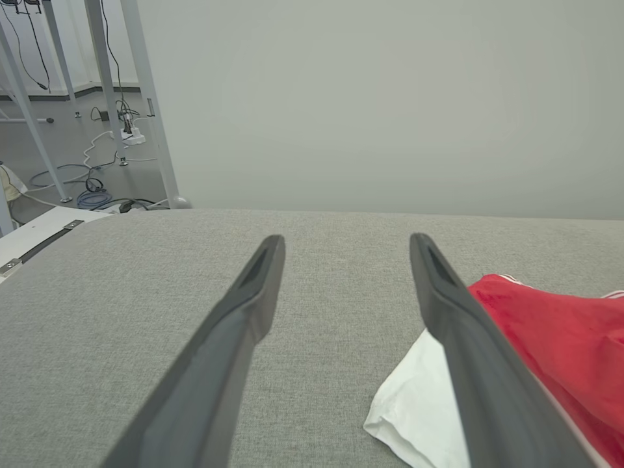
In this picture, how far from the camera is point (594,16)?
461 mm.

what's the real distance point (30,430) to point (539,89)
789 mm.

Compute the depth of point (388,189) in camera coordinates.
675 mm.

Find the distance between point (143,205) and point (388,189).
830 mm.

How far does the camera sit from point (175,248)?
378 mm.

